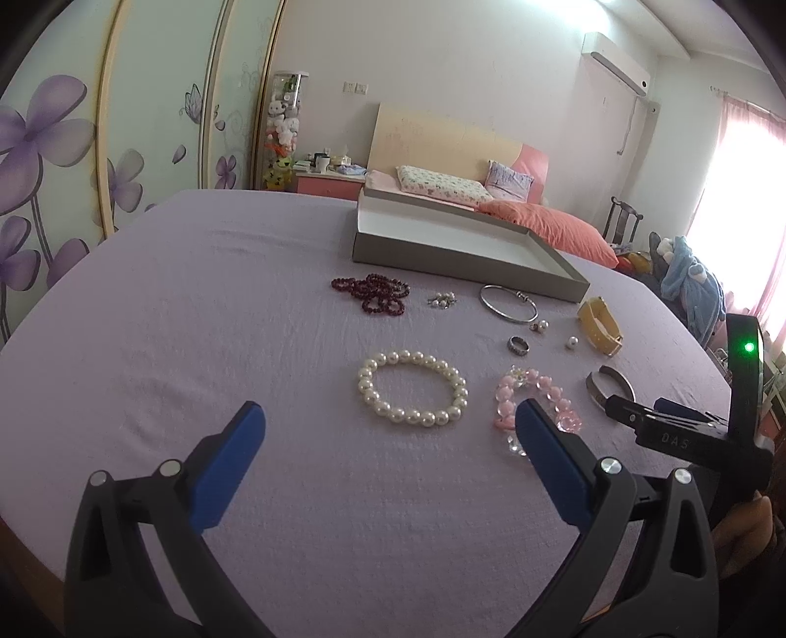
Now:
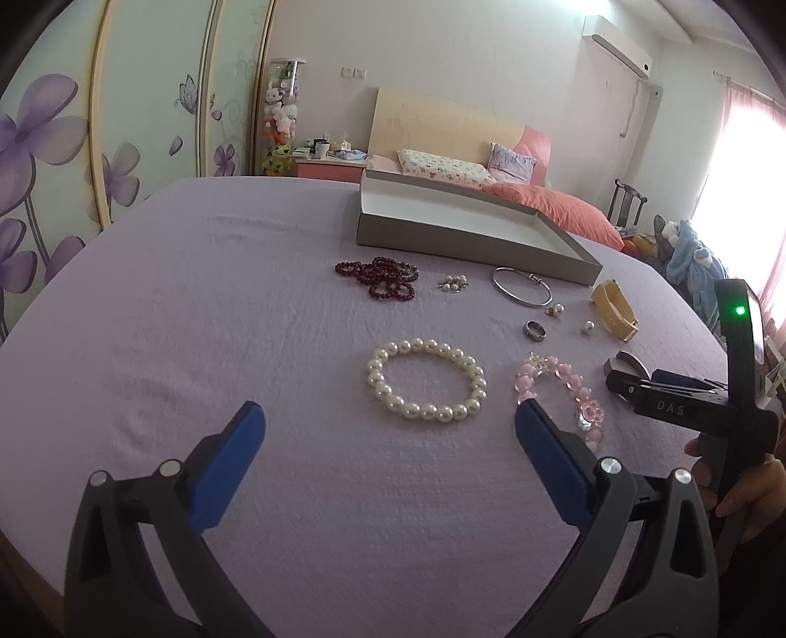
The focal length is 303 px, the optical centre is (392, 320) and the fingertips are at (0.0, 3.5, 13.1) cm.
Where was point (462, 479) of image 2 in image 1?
[442, 478]
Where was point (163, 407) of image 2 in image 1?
[169, 409]
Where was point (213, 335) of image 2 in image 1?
[217, 344]
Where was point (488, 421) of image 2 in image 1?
[468, 427]
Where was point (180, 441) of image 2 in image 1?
[186, 441]
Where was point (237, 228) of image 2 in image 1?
[239, 242]
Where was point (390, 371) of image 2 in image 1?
[378, 379]
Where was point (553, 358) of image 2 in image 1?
[534, 371]
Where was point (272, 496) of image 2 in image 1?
[269, 492]
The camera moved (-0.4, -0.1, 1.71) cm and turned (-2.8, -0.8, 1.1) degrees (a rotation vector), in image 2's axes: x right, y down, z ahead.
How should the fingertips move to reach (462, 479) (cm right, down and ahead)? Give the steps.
Match in image 1: (442, 478)
Lens distortion: significant, but it mostly cancels in the depth
Corrected for the turn = (442, 478) rotated by (2.8, 0.8, -1.1) degrees = (448, 459)
Disparity in y = 459 - 479 = -20 px
Pixels from centre = 459 - 320 = 139 px
Depth = (focal length * move down - pixels from centre * move ahead) / disparity = (303 * (-0.1) - 139 * 1.71) / (-20) = (-30.3 - 237.69) / (-20) = -267.99 / (-20) = 13.4 cm
Right of the camera ~ 3.5 cm
Down from the camera ~ 8.0 cm
Offset = (right, down, depth) - fingertips = (3.5, 8.0, 13.4) - (0.0, 3.5, 13.1) = (3.5, 4.5, 0.3) cm
Would the fingertips close on that exact spot? no
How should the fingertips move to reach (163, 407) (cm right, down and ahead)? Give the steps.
Match in image 1: (169, 409)
Lens distortion: too large to triangulate
Estimated depth ~ 12.7 cm
Right of the camera ~ -12.7 cm
Down from the camera ~ 4.8 cm
Offset = (right, down, depth) - fingertips = (-12.7, 4.8, 12.7) - (0.0, 3.5, 13.1) = (-12.7, 1.3, -0.4) cm
Would the fingertips close on that exact spot? no
